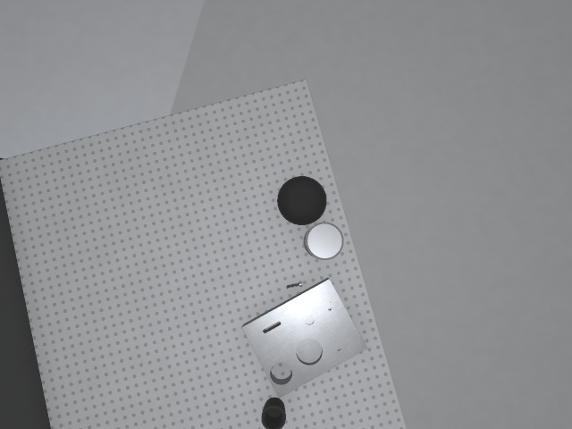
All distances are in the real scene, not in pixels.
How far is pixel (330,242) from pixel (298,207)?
14 centimetres
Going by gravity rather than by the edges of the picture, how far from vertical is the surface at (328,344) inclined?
90 degrees
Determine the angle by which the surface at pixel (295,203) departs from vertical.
90 degrees
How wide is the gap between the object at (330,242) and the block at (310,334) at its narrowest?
4 centimetres
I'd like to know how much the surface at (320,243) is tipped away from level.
0 degrees
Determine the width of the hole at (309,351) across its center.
5 centimetres
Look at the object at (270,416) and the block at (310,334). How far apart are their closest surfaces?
1 centimetre
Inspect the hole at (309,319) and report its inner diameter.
2 centimetres
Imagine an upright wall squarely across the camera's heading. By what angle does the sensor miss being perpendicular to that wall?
5 degrees
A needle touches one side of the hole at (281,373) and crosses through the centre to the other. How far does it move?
5 centimetres
